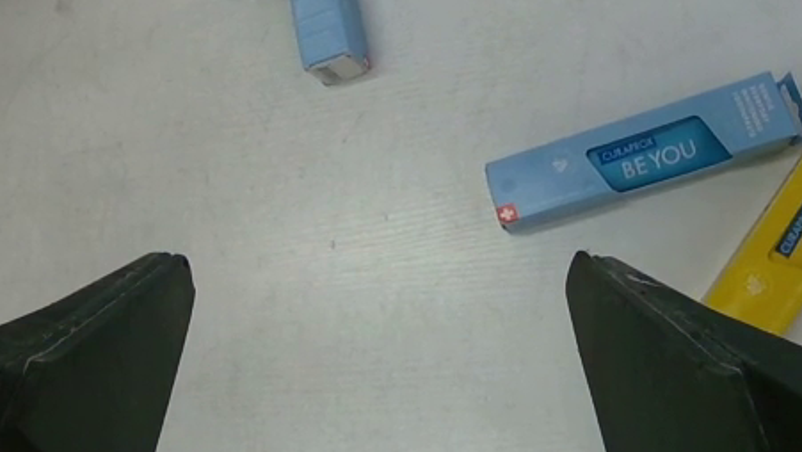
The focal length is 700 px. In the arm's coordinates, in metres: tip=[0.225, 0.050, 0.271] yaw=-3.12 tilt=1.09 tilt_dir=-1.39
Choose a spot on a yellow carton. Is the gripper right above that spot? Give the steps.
Yellow carton: at (765, 283)
Spot straight below the gripper: (507, 285)
Error right in the picture ≈ 0.129 m
Error up in the picture ≈ -0.001 m
Picture right, in the arm's axes = (cos(yaw), sin(yaw)) = (cos(-3.12), sin(-3.12)) = (-1.000, -0.022)
Picture up, in the arm's axes = (-sin(yaw), cos(yaw)) = (0.022, -1.000)
Move = error right * picture right + error up * picture up = 0.129 * (-1.000, -0.022) + (-0.001) * (0.022, -1.000) = (-0.129, -0.002) m
Goal = tip + move = (0.225, 0.050) + (-0.129, -0.002) = (0.096, 0.048) m
Distance to move = sqrt((-0.129)^2 + (-0.002)^2) = 0.129 m
Lined up (within 0.02 m)? 0.129 >= 0.02, so no
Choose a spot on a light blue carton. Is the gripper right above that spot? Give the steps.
Light blue carton: at (326, 11)
Spot straight below the gripper: (507, 285)
Error right in the picture ≈ -0.103 m
Error up in the picture ≈ 0.169 m
Picture right, in the arm's axes = (cos(yaw), sin(yaw)) = (cos(-3.12), sin(-3.12)) = (-1.000, -0.022)
Picture up, in the arm's axes = (-sin(yaw), cos(yaw)) = (0.022, -1.000)
Move = error right * picture right + error up * picture up = -0.103 * (-1.000, -0.022) + 0.169 * (0.022, -1.000) = (0.107, -0.167) m
Goal = tip + move = (0.225, 0.050) + (0.107, -0.167) = (0.332, -0.117) m
Distance to move = sqrt(0.107^2 + (-0.167)^2) = 0.198 m
Lined up (within 0.02 m)? 0.198 >= 0.02, so no
